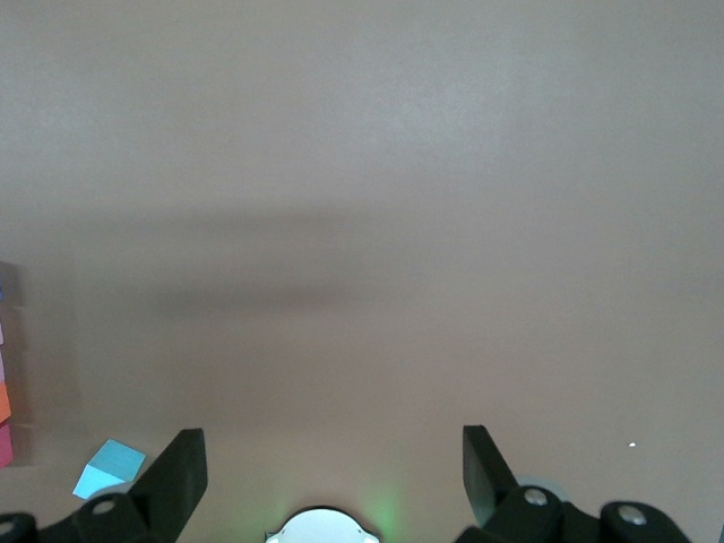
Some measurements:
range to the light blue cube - 64.5 centimeters
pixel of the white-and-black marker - not in frame
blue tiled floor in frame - no
